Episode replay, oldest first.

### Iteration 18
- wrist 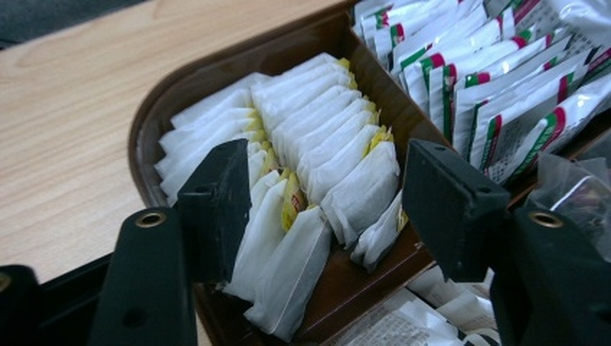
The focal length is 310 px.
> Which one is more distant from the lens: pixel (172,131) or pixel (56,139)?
pixel (56,139)
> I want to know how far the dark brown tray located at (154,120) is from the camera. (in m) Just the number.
0.137
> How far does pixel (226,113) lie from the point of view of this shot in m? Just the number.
0.156
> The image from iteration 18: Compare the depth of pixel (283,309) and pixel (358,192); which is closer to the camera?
pixel (283,309)

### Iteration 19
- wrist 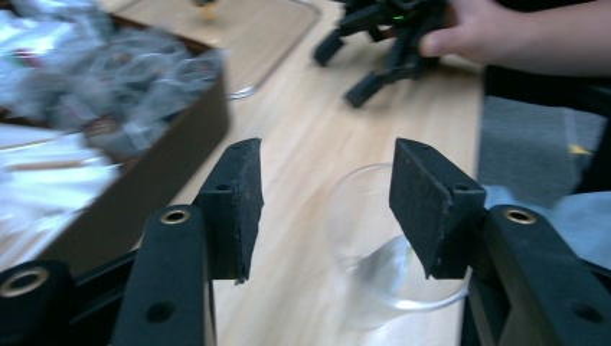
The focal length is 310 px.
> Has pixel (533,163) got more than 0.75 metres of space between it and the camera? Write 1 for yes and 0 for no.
1
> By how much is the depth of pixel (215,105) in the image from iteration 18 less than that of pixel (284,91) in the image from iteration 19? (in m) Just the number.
0.180
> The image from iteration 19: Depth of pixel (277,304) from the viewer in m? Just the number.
0.205
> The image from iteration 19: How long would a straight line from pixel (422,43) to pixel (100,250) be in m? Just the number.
0.299
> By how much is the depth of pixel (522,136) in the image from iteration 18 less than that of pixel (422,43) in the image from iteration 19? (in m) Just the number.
0.117
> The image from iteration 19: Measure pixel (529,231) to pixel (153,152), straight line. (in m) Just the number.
0.199
